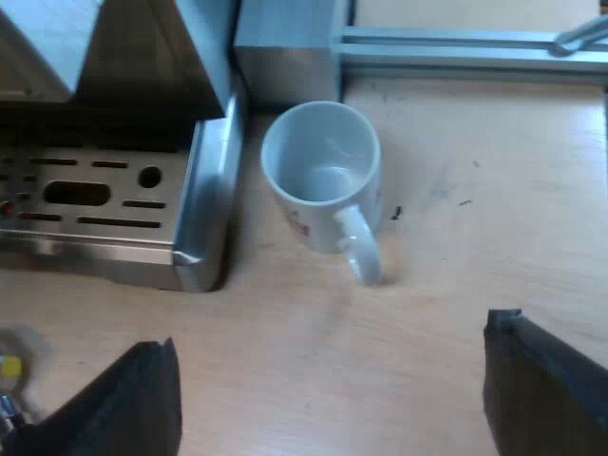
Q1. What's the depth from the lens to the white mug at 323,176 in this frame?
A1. It's about 48cm away.

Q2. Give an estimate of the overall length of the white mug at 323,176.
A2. I'd say 12cm.

